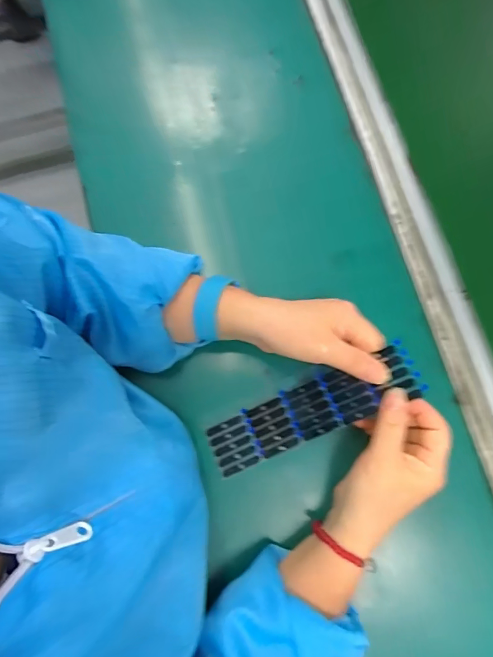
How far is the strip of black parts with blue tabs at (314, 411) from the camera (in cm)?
37.7
